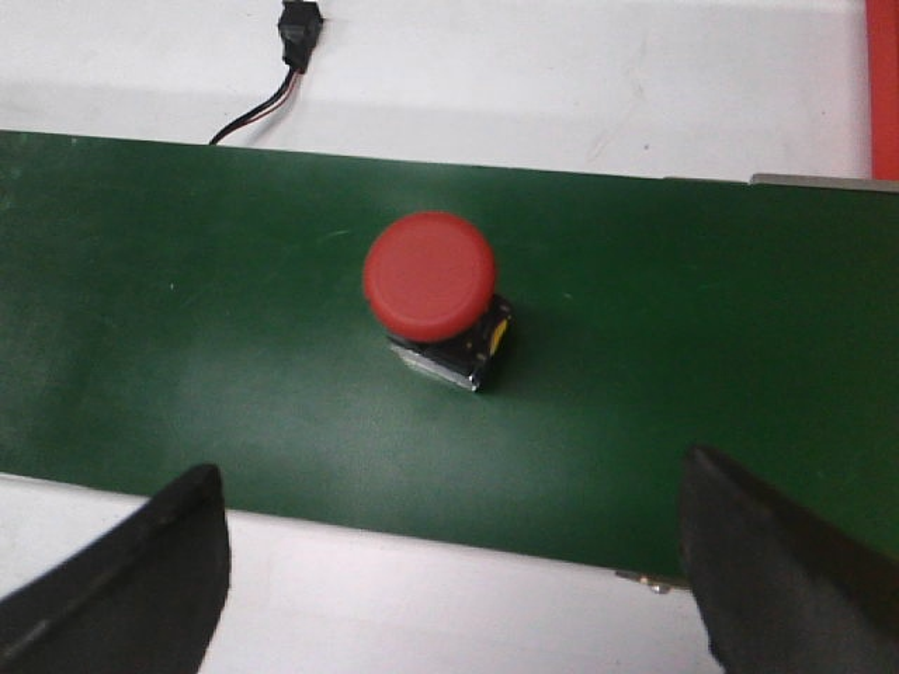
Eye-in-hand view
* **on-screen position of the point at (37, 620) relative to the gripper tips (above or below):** below
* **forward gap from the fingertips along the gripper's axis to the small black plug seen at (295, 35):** 32cm
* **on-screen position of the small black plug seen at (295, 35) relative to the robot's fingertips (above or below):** above
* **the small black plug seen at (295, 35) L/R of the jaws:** left
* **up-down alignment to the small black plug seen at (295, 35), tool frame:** up 8cm
